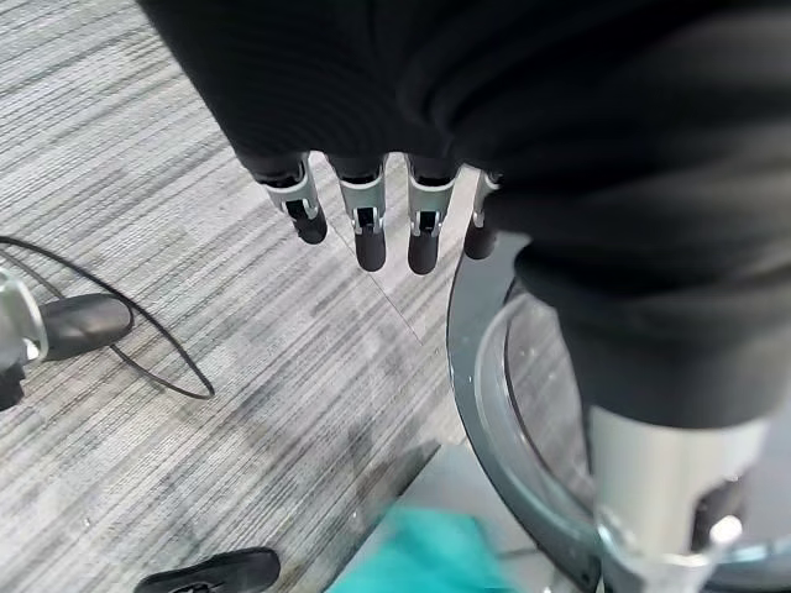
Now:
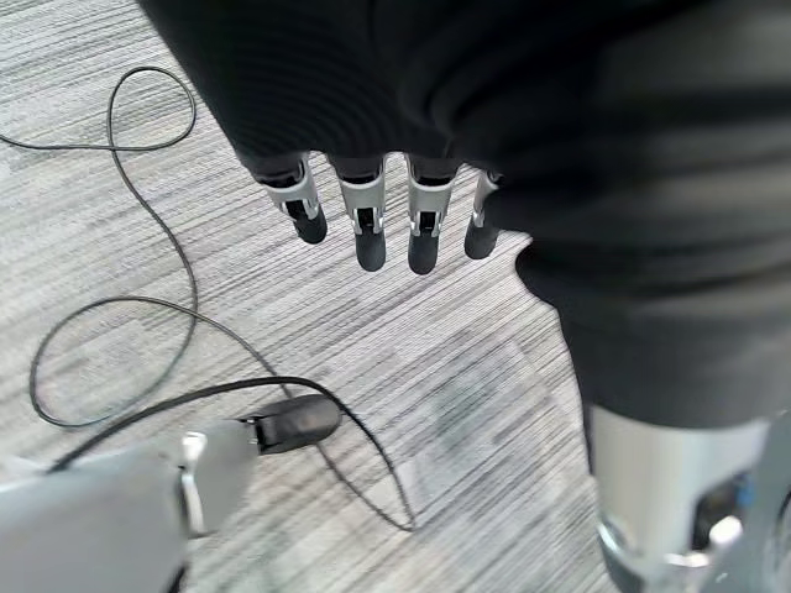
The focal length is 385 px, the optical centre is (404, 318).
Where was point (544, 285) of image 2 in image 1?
on the gripper
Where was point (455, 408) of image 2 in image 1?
[267, 287]
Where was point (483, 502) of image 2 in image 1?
[306, 368]
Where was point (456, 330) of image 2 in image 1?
[258, 208]
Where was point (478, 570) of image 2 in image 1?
[307, 424]
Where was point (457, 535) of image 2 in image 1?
[283, 400]
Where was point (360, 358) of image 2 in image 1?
[142, 245]
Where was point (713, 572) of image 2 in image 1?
moved
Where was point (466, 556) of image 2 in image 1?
[294, 415]
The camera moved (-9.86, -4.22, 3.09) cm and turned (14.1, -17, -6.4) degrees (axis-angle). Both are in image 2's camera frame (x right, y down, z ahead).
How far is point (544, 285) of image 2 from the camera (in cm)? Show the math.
In image 1: it moves with the camera, so can't triangulate
Depth ≈ 7.0 cm
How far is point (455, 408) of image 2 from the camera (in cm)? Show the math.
In image 1: (267, 287)
Lens distortion: small
Without the rotation = (267, 287) rotated by (-14.1, 17, 6.4) degrees = (385, 374)
Parallax in x = 385 − 455 = -70 px
Pixels from centre = 385 − 404 = -19 px
Depth = (focal length × move right − pixels from centre × move ahead) ÷ parallax = (385 × (-9.86) − (-19) × 3.09) ÷ (-70) = (-3796.1 − (-58.71)) ÷ (-70) = -3737.39 ÷ (-70) = 53.4 cm
